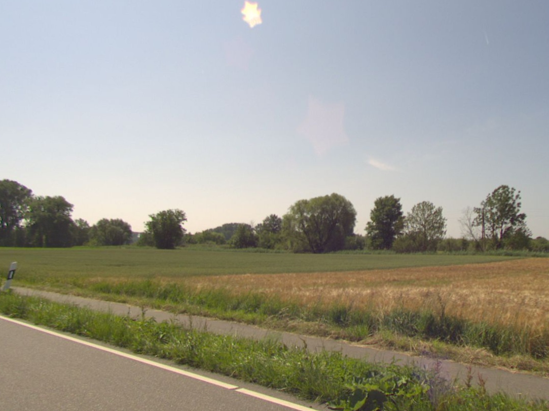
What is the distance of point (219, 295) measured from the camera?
14421mm

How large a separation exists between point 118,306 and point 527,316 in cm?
1091

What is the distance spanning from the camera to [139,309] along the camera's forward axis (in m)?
14.5

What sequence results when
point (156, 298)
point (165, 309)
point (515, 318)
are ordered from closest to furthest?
point (515, 318)
point (165, 309)
point (156, 298)

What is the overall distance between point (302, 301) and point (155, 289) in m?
6.47

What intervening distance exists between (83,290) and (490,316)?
1491 cm

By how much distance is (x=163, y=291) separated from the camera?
16.3m

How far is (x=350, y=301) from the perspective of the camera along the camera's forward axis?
11834 mm

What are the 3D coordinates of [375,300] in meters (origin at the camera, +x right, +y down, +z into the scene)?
(2.45, 2.23, 11.94)

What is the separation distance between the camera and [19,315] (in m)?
11.0

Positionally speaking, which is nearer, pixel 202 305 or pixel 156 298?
pixel 202 305

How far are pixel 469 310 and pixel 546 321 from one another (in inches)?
57.5

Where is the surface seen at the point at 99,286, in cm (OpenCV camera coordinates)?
(-627, 287, 1879)

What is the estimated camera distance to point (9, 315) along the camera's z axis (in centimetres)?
1129

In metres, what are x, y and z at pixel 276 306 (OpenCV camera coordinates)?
(0.07, 2.40, 12.26)

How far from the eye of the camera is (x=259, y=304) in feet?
42.6

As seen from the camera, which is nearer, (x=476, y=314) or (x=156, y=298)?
(x=476, y=314)

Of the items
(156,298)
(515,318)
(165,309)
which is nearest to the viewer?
(515,318)

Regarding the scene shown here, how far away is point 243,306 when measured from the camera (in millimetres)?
13118

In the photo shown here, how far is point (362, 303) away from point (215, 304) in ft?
14.6

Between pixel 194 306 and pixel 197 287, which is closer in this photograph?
pixel 194 306

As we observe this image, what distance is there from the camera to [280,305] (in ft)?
40.5

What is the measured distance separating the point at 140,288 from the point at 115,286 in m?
2.20
